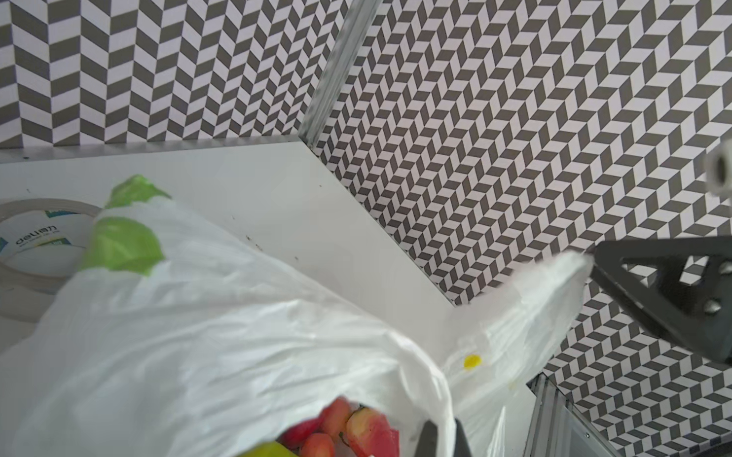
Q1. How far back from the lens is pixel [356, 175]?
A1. Looking through the camera, pixel [356, 175] is about 78.7 centimeters away.

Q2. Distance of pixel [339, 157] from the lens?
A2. The camera is separated from pixel [339, 157] by 80.2 centimeters.

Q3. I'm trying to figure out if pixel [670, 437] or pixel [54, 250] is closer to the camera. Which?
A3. Comparing pixel [670, 437] with pixel [54, 250], the nearer to the camera is pixel [54, 250].

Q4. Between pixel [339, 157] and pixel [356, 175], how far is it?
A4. The distance separating pixel [356, 175] and pixel [339, 157] is roughly 5.9 centimeters.

